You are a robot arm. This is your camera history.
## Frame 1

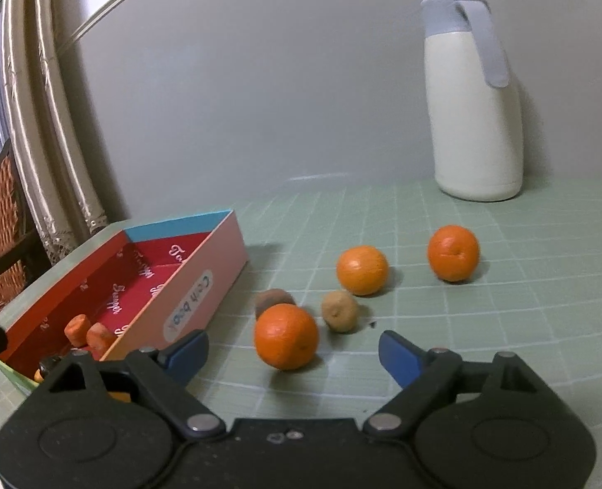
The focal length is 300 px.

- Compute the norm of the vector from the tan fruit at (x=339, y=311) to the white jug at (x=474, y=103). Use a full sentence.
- The Euclidean distance from the tan fruit at (x=339, y=311) to the white jug at (x=474, y=103) measures 27.6 centimeters.
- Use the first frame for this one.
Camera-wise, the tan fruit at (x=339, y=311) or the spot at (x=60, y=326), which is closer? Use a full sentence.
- Of the tan fruit at (x=339, y=311) and the spot at (x=60, y=326), nearest the camera position is the tan fruit at (x=339, y=311).
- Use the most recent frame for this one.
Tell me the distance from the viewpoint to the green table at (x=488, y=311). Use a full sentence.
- The distance from the camera to the green table at (x=488, y=311) is 18.2 centimeters.
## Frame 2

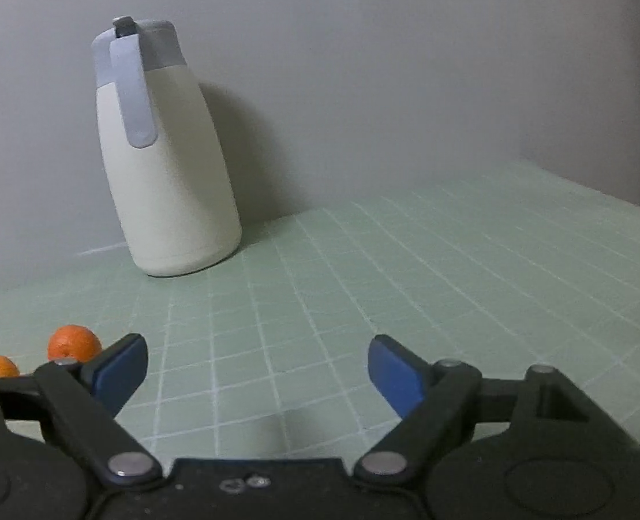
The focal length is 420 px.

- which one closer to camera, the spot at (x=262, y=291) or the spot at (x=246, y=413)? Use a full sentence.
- In the comparison between the spot at (x=262, y=291) and the spot at (x=246, y=413), the closer to the camera is the spot at (x=246, y=413).
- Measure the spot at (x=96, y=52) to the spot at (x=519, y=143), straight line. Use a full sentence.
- The vector from the spot at (x=96, y=52) to the spot at (x=519, y=143) has a length of 58.7 centimeters.
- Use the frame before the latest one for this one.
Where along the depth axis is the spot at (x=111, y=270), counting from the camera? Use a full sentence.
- The spot at (x=111, y=270) is at a depth of 31.5 centimeters.
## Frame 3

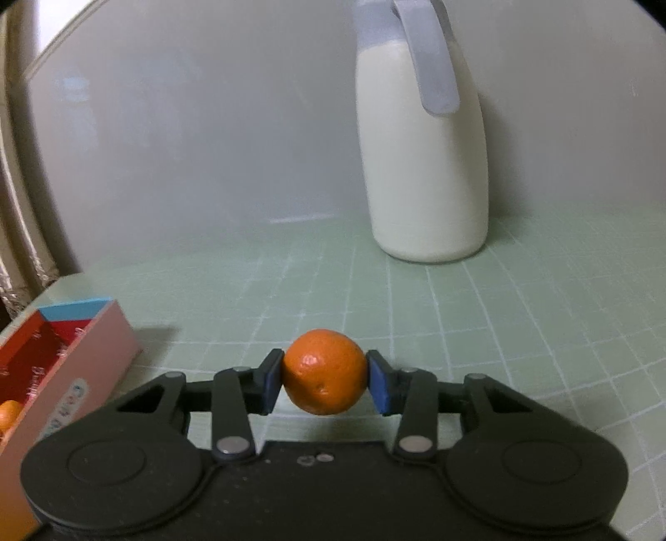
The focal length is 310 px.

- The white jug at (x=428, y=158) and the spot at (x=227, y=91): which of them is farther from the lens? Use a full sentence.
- Out of the white jug at (x=428, y=158) and the spot at (x=227, y=91), the one further from the camera is the spot at (x=227, y=91).
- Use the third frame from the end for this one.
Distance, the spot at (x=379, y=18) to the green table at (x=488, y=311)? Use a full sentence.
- Measured point to point, the spot at (x=379, y=18) and the green table at (x=488, y=311) are 43.2 centimeters apart.
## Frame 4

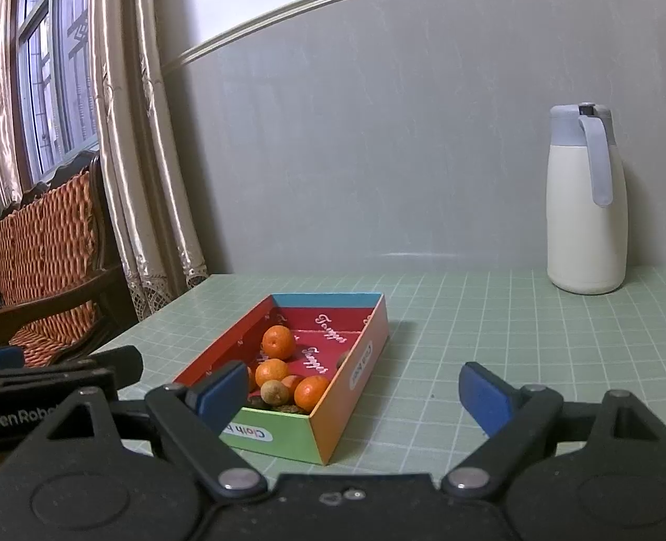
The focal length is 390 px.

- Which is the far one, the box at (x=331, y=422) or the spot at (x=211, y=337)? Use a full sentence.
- For the box at (x=331, y=422) versus the spot at (x=211, y=337), the deeper object is the spot at (x=211, y=337).
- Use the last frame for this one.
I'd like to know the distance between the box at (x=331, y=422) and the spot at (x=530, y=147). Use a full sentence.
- Taking depth into account, the box at (x=331, y=422) and the spot at (x=530, y=147) are 51.8 centimeters apart.
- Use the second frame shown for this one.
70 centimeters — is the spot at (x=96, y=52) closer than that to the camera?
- Yes
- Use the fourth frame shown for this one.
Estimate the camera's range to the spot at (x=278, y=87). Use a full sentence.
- The camera sees the spot at (x=278, y=87) at a depth of 72.4 centimeters.
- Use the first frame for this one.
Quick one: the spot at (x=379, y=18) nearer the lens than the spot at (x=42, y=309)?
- No
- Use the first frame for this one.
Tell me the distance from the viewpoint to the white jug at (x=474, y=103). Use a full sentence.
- From the look of it, the white jug at (x=474, y=103) is 27.9 centimeters from the camera.
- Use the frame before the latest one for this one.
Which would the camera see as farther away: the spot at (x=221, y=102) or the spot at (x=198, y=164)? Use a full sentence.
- When the spot at (x=221, y=102) and the spot at (x=198, y=164) are compared by camera distance, the farther is the spot at (x=198, y=164).
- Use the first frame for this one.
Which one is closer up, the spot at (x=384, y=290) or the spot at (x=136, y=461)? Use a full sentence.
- Looking at the spot at (x=384, y=290) and the spot at (x=136, y=461), what sits nearer the lens is the spot at (x=136, y=461).
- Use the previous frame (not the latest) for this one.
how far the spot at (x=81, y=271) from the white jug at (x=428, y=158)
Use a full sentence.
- Measured in 3D, the distance from the spot at (x=81, y=271) to the white jug at (x=428, y=158) is 78.2 centimeters.
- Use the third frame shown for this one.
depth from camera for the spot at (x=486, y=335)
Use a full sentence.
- The spot at (x=486, y=335) appears at a camera distance of 19.4 centimeters.
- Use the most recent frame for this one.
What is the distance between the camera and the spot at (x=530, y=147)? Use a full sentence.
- The camera's distance to the spot at (x=530, y=147) comes out to 55.1 centimeters.
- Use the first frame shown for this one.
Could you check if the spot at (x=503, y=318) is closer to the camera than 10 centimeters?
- No
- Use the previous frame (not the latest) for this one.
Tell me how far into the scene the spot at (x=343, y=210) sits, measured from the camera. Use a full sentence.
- From the lens, the spot at (x=343, y=210) is about 40.9 centimeters away.
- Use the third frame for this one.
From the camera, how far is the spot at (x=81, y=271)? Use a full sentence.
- The range from the camera to the spot at (x=81, y=271) is 59.4 centimeters.
